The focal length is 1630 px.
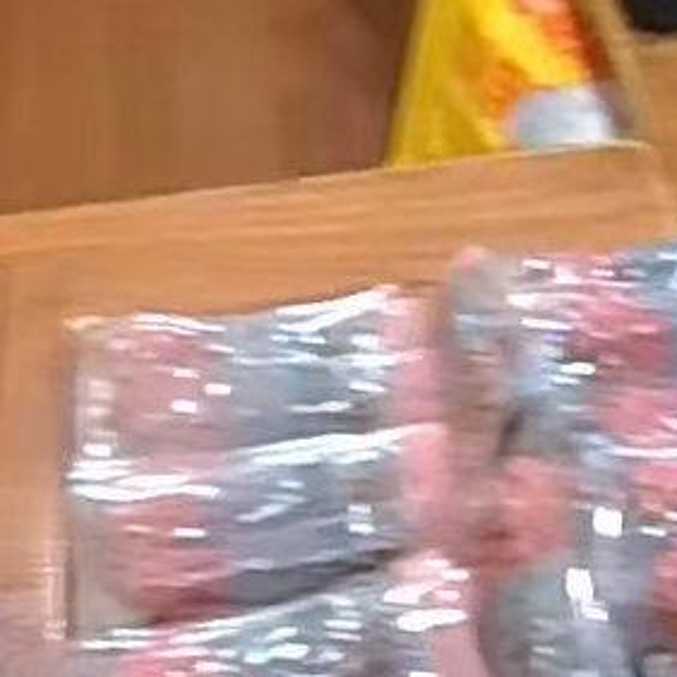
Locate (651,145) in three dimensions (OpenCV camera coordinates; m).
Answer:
(0.142, -0.087, 0.737)

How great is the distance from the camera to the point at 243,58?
6.715ft

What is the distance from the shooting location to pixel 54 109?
207.2cm

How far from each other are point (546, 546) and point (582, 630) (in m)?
0.022

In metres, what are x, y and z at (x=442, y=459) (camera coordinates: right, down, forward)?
(0.025, 0.029, 0.387)

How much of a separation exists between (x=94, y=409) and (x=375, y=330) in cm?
7.6

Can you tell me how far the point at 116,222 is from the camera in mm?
745

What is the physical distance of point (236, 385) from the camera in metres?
0.415

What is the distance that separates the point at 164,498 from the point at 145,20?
5.989 ft

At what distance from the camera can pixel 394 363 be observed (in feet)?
1.374

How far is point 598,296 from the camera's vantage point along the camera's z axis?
434 mm

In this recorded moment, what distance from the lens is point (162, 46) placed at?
210.1 centimetres

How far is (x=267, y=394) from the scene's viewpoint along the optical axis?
0.413 m

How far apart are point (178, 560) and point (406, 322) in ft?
0.329

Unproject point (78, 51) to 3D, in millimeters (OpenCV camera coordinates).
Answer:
(-325, -358, 2127)

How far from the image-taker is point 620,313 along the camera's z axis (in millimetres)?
427
